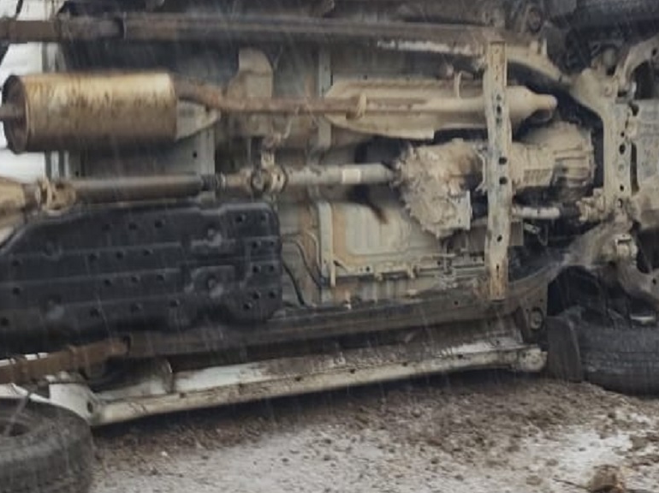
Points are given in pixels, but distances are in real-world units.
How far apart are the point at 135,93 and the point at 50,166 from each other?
1.62 feet

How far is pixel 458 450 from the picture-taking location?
15.3ft

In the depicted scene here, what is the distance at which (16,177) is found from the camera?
15.2ft

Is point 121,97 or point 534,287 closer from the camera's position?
point 121,97

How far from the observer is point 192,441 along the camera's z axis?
4.64 m

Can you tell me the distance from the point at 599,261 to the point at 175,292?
213cm

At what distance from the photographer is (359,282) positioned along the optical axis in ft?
16.8

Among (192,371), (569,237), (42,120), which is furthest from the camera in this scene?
(569,237)

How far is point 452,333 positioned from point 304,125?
1.14 meters

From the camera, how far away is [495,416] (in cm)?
506

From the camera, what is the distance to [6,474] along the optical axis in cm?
347

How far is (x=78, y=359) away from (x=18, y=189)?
639mm

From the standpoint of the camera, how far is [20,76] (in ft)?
13.1

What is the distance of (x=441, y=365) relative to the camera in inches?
205

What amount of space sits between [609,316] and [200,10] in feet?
7.79

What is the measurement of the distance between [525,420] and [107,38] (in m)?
2.21

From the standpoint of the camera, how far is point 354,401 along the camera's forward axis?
5141 millimetres

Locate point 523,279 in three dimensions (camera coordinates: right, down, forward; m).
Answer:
(0.80, 0.14, 5.42)

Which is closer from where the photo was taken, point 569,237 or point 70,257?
point 70,257

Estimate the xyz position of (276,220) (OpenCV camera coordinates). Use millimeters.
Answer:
(-195, -95, 4581)

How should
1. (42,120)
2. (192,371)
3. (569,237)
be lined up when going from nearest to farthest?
(42,120) → (192,371) → (569,237)

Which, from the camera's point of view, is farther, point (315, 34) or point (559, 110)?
point (559, 110)

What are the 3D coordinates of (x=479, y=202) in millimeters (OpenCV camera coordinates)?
(611, -184, 5307)
